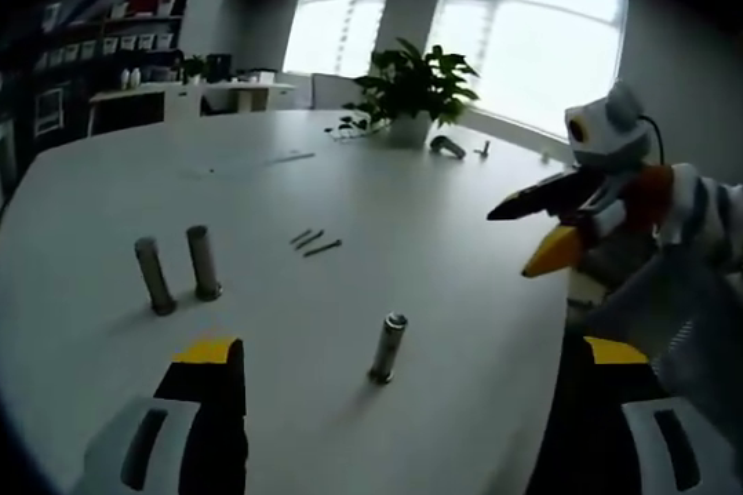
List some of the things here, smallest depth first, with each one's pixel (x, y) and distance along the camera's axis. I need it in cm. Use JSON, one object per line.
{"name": "metal cylinder", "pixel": [393, 327], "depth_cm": 16.3}
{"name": "metal cylinder", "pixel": [208, 288], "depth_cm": 20.4}
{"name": "green potted plant", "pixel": [408, 90], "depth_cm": 87.8}
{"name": "white container", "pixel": [404, 131], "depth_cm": 93.0}
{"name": "white desk", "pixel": [181, 101], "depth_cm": 198.5}
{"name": "green potted plant", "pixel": [193, 66], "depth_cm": 221.8}

